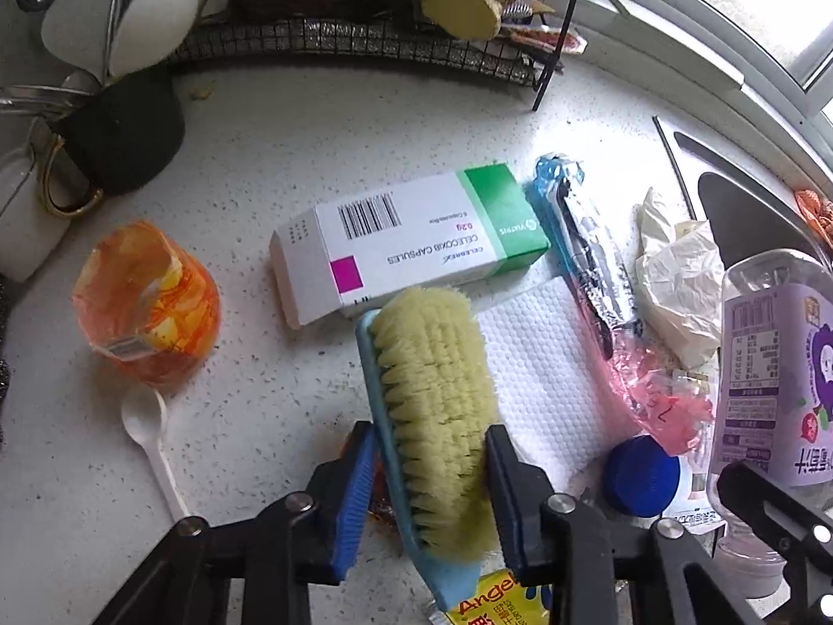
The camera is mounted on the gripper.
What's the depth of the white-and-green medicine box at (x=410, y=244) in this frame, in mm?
Close to 157 millimetres.

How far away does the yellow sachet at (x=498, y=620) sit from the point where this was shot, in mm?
Depth: 130 millimetres.

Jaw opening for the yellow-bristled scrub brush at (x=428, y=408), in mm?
I'd say 32 millimetres.

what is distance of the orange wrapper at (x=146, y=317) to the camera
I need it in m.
About 0.101 metres from the camera.

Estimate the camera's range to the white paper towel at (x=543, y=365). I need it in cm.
It's 17.3 centimetres away.

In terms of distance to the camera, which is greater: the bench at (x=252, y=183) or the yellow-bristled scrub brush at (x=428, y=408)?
The farther one is the bench.

